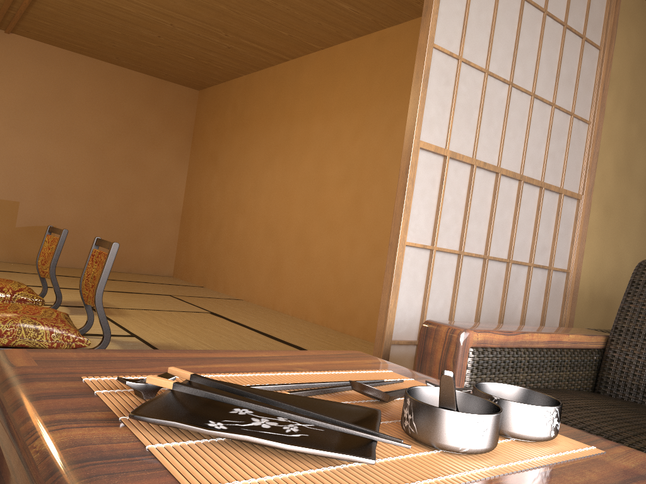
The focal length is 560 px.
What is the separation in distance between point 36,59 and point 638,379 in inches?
266

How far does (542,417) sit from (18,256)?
6868mm

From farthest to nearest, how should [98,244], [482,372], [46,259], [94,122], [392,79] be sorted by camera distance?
[94,122] > [392,79] > [46,259] > [98,244] > [482,372]

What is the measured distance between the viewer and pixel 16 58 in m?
6.14

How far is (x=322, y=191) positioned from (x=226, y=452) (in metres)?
4.65

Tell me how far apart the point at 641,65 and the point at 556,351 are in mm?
1745

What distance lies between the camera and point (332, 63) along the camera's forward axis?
5.08m

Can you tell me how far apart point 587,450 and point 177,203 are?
23.8 feet

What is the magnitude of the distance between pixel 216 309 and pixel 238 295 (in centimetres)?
110

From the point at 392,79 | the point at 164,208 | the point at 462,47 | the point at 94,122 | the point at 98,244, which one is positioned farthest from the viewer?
the point at 164,208

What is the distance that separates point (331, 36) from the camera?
487cm

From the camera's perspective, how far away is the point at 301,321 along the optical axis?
16.0 feet

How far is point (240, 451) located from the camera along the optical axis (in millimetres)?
399

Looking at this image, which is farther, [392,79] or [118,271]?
[118,271]

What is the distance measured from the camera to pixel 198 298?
18.0 ft

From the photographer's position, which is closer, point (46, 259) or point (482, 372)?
point (482, 372)

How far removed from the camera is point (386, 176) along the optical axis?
14.3 feet

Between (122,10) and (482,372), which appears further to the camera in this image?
(122,10)

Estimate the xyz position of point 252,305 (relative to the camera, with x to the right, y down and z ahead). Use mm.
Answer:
(-697, 519, 5491)

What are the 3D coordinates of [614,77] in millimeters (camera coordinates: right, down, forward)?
(1232, -744, 2362)

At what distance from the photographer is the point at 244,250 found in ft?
19.6

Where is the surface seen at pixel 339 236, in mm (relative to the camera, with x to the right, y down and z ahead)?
(141, -145, 4723)

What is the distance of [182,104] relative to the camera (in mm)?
7307
